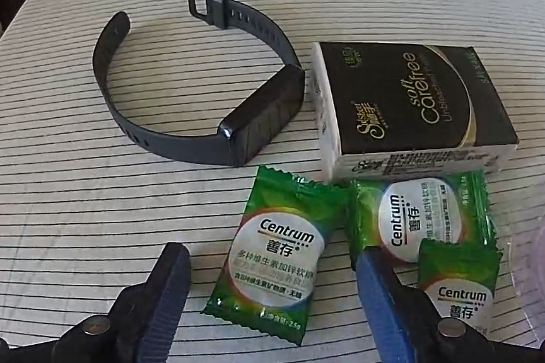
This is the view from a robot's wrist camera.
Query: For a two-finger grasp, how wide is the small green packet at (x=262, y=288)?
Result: about 2.8cm
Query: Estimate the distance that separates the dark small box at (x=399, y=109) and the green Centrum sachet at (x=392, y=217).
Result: about 3.8cm
